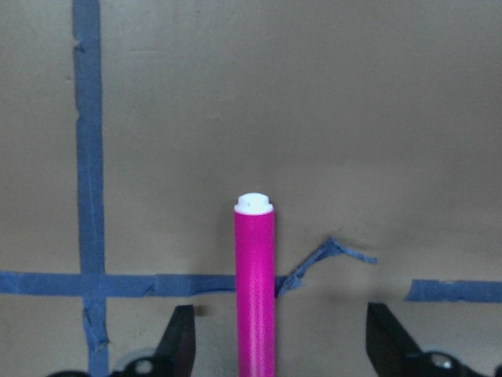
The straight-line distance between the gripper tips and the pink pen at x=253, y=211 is 0.05 m.
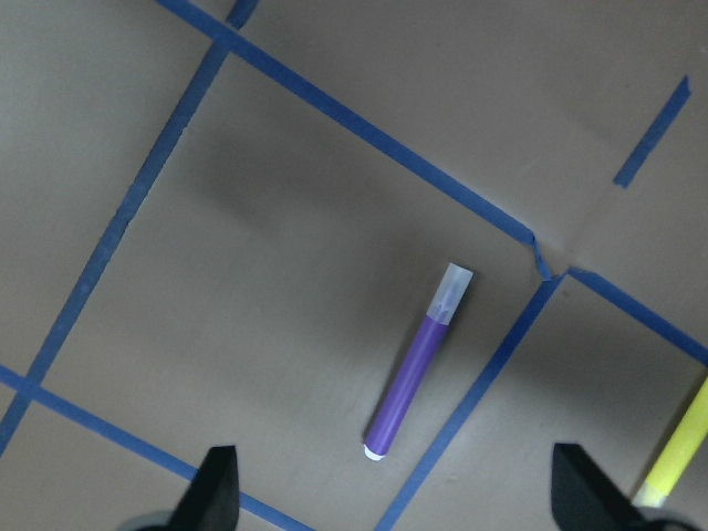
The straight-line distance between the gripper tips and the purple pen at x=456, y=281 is 0.16 m.
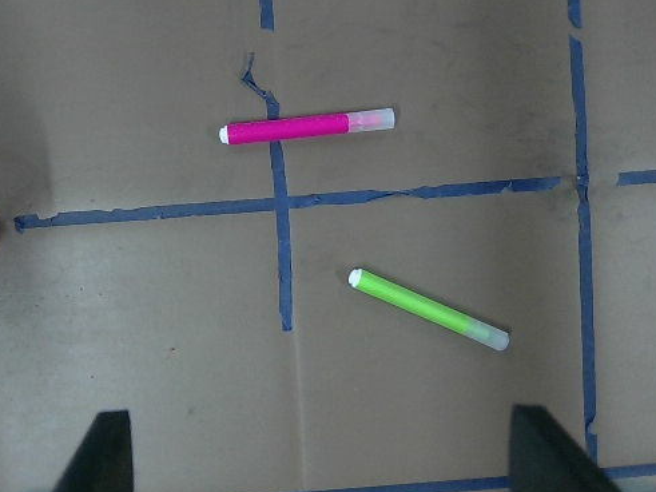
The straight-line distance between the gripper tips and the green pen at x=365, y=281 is 0.32 m.
